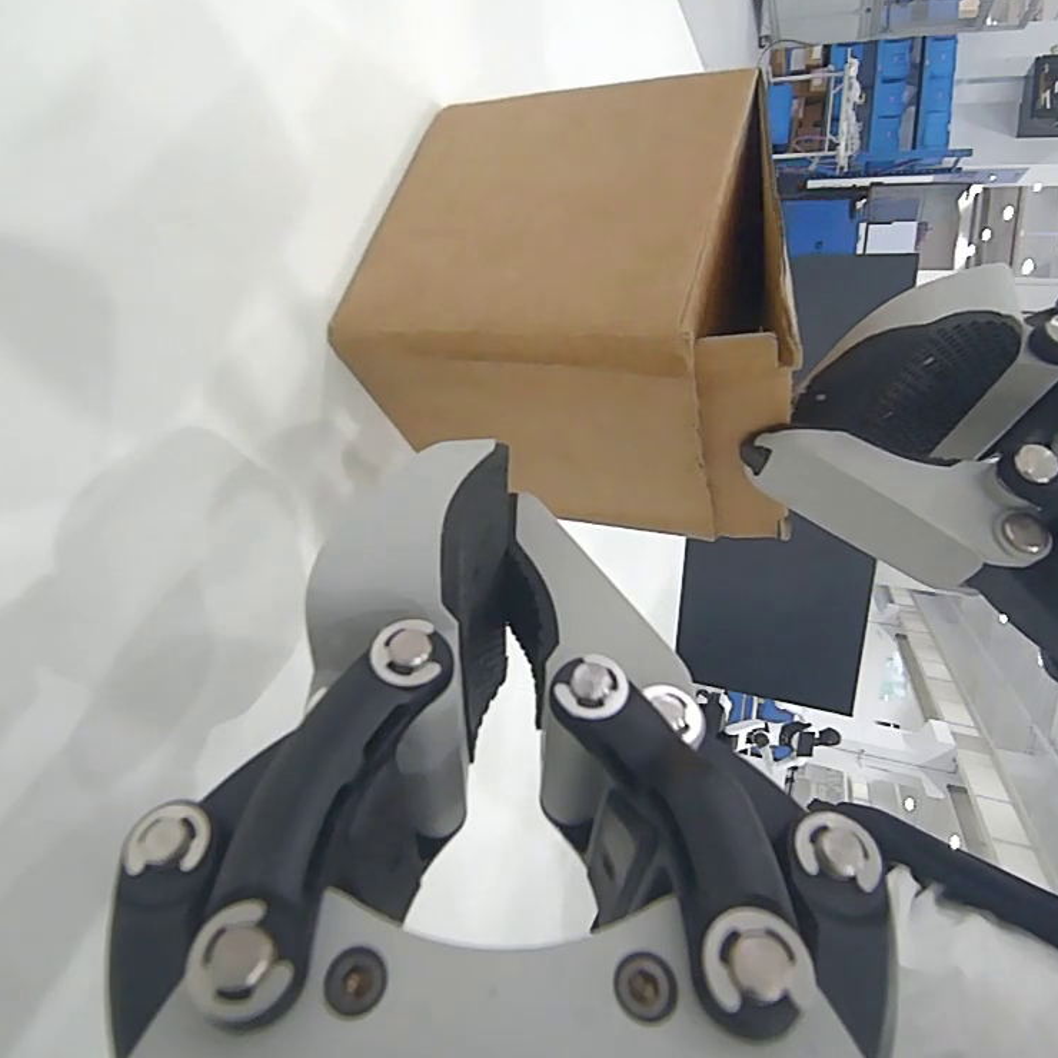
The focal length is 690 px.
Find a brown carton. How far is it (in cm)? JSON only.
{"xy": [571, 285], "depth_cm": 15.0}
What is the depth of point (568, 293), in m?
0.149
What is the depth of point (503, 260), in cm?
15.8
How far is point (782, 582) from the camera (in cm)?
111.3
